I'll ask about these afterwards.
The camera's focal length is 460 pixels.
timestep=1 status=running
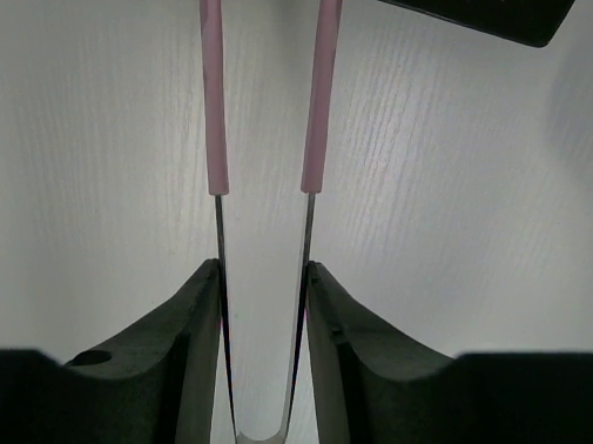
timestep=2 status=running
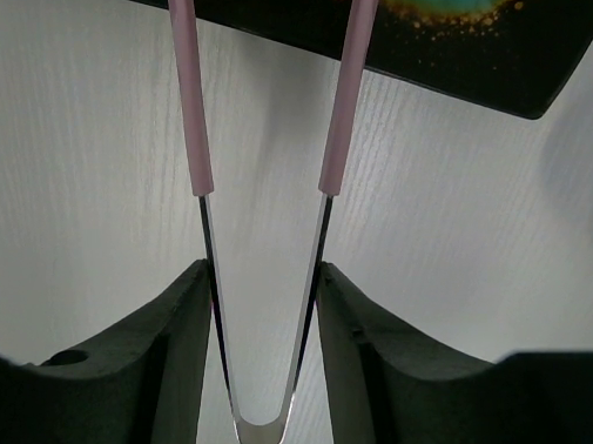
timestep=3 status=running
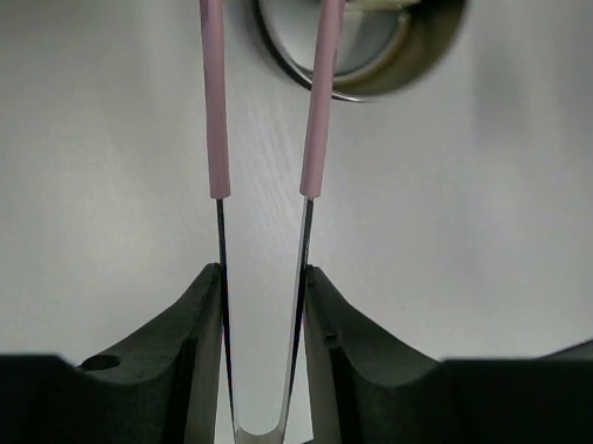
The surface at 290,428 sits 15.7 inches from the camera.
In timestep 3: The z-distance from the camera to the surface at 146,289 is 12.7 inches.
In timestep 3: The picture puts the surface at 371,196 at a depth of 13.5 inches.
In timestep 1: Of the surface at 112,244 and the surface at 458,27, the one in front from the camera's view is the surface at 458,27.
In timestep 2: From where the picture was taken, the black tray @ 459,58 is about 6.2 inches away.
